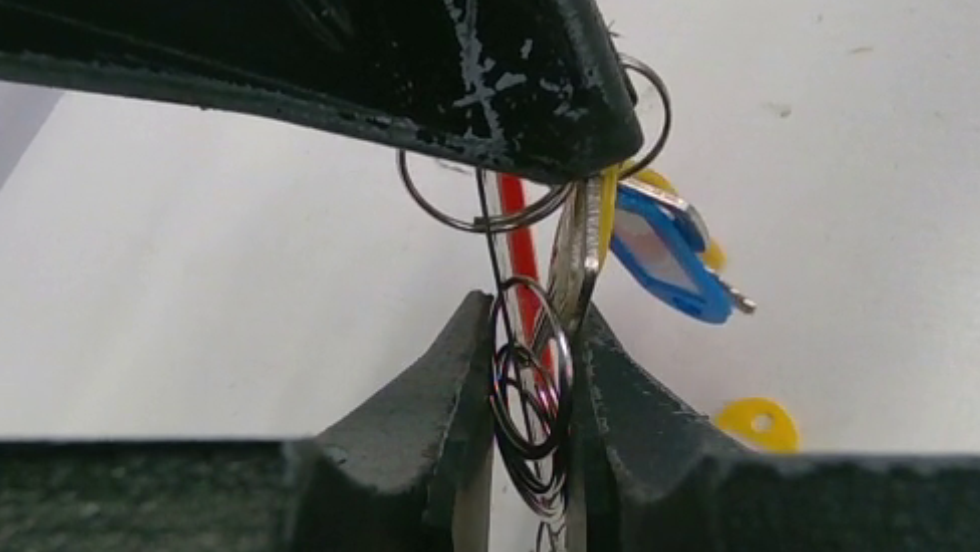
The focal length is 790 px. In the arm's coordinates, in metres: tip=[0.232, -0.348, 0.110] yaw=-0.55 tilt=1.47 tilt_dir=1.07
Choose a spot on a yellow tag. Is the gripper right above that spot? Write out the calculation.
Yellow tag: at (756, 420)
Spot straight below the gripper: (698, 438)
Offset right in the picture ≈ 0.016 m
Offset up in the picture ≈ 0.002 m
Picture right, in the arm's axes = (cos(yaw), sin(yaw)) = (cos(-0.55), sin(-0.55)) = (0.853, -0.523)
Picture up, in the arm's axes = (-sin(yaw), cos(yaw)) = (0.523, 0.853)
Move = offset right * picture right + offset up * picture up = 0.016 * (0.853, -0.523) + 0.002 * (0.523, 0.853) = (0.015, -0.007) m
Target = tip + move = (0.232, -0.348) + (0.015, -0.007) = (0.247, -0.355) m
Distance to move = sqrt(0.015^2 + (-0.007)^2) = 0.017 m
Lined up (within 0.02 m)? 0.017 < 0.02, so yes
